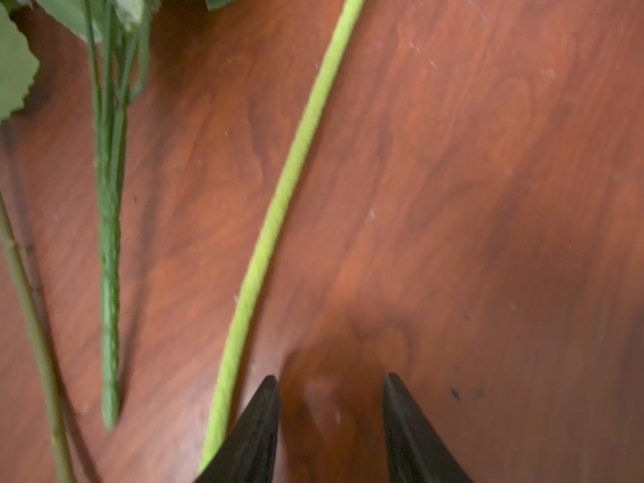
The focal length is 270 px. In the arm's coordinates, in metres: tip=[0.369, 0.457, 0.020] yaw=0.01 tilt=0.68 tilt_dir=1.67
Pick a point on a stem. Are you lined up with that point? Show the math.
Stem: at (42, 347)
Where the gripper would land if lowered vertically: (328, 385)
Offset right in the picture ≈ -0.114 m
Offset up in the picture ≈ 0.012 m
Picture right, in the arm's axes = (cos(yaw), sin(yaw)) = (cos(0.01), sin(0.01)) = (1.000, 0.010)
Picture up, in the arm's axes = (-sin(yaw), cos(yaw)) = (-0.010, 1.000)
Move = offset right × picture right + offset up × picture up = -0.114 × (1.000, 0.010) + 0.012 × (-0.010, 1.000) = (-0.114, 0.011) m
Goal = tip + move = (0.369, 0.457) + (-0.114, 0.011) = (0.255, 0.468) m
Distance to move = √((-0.114)² + 0.011²) = 0.115 m
Lined up (within 0.02 m)? 0.115 ≥ 0.02, so no
